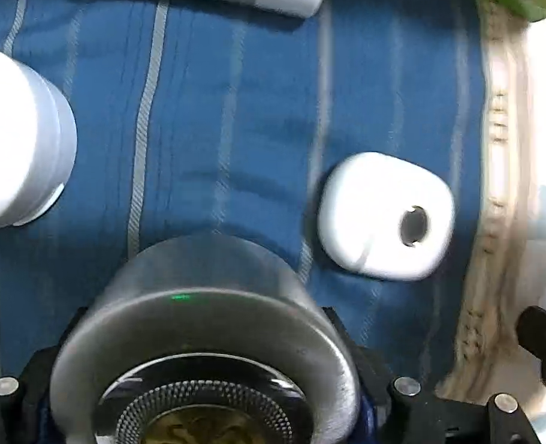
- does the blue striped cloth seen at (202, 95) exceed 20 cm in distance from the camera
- No
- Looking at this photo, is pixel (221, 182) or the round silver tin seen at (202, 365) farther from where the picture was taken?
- Pixel (221, 182)
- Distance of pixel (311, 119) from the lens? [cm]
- 11.4 cm
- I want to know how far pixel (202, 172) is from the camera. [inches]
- 4.3 in
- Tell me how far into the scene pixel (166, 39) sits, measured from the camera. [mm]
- 104 mm
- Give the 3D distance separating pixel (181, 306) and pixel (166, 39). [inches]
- 3.3 in
